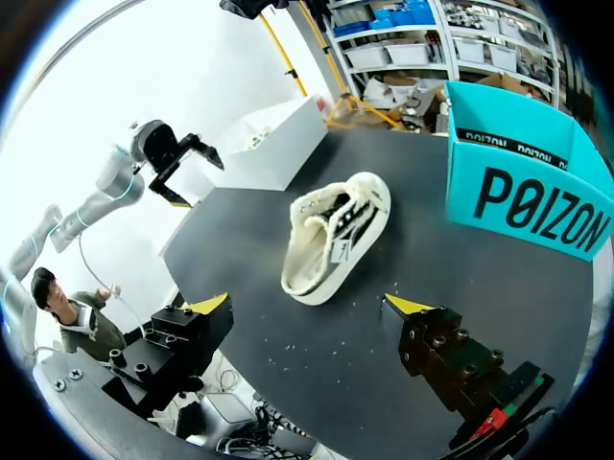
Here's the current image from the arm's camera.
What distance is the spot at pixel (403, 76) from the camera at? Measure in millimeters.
~1675 millimeters
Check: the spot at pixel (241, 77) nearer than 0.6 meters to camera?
no
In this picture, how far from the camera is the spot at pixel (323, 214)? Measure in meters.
~0.318 meters
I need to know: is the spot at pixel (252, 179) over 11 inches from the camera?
yes
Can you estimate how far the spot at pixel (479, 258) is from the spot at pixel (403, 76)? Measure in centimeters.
~247.7 centimeters
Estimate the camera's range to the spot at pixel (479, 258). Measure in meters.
~0.225 meters
